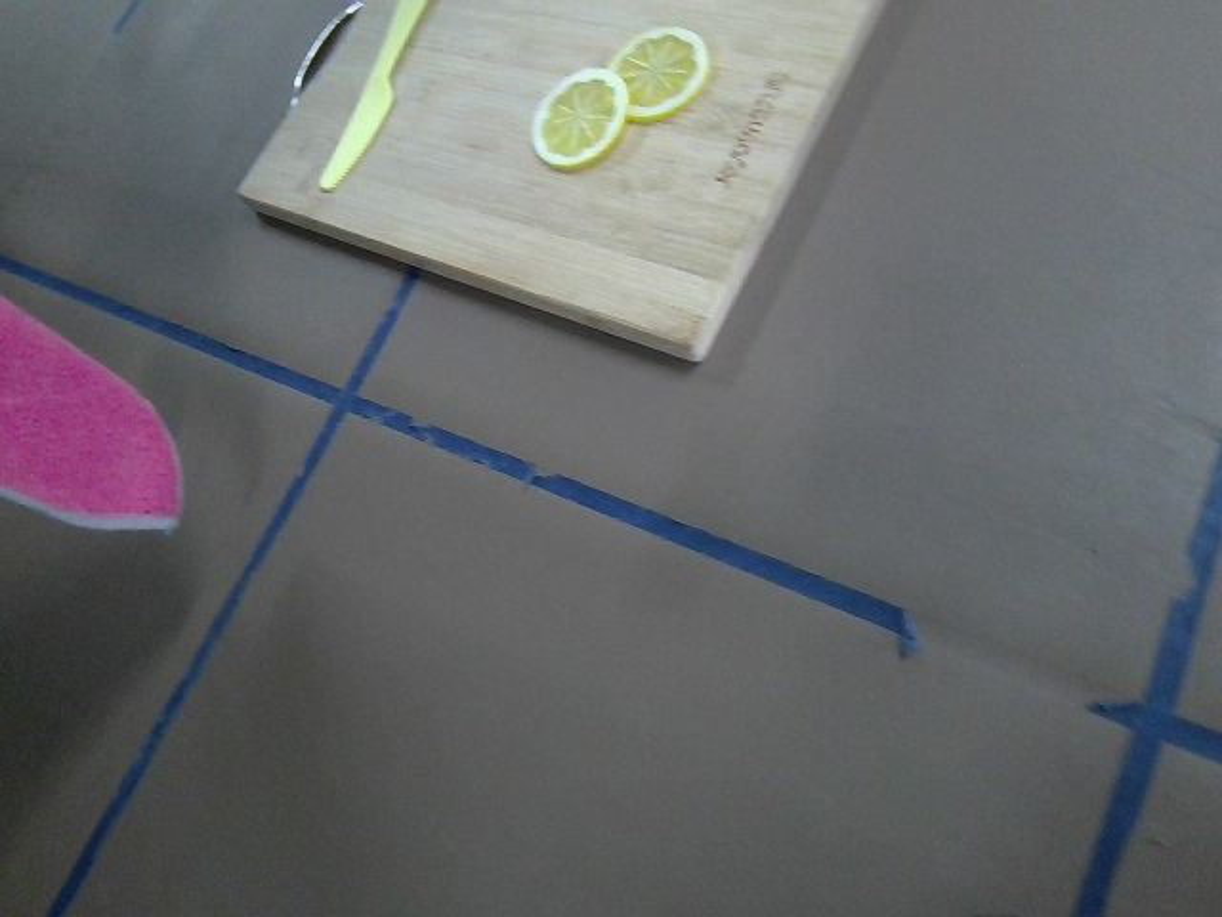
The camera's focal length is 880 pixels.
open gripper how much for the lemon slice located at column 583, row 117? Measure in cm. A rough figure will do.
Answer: 6 cm.
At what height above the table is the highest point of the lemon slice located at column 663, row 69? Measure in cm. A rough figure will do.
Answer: 2 cm.
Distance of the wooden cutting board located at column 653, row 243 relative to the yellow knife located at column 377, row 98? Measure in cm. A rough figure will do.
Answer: 22 cm.
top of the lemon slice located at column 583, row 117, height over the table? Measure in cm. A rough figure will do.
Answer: 2 cm.
